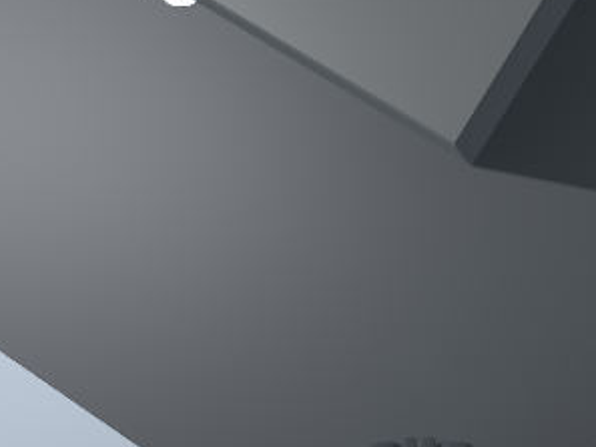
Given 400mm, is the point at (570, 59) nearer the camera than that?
yes

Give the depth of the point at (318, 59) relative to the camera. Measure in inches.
Depth: 5.9in.

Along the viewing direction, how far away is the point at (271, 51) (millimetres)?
Roughly 203mm.

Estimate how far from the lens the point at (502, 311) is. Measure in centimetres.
About 17.2cm from the camera.

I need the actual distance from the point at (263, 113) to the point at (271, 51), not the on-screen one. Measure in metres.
That's roughly 0.020m.

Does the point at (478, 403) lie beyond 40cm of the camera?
no

